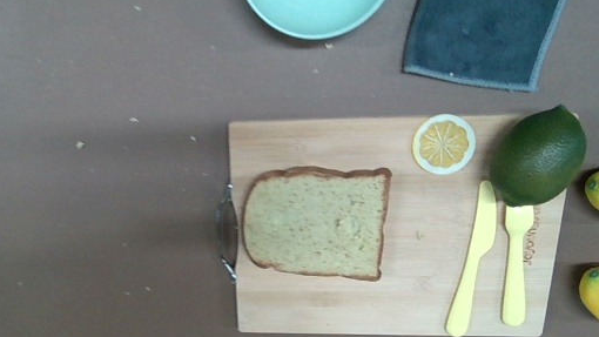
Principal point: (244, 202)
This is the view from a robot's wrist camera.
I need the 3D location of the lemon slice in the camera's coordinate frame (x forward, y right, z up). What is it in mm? [432, 191, 57]
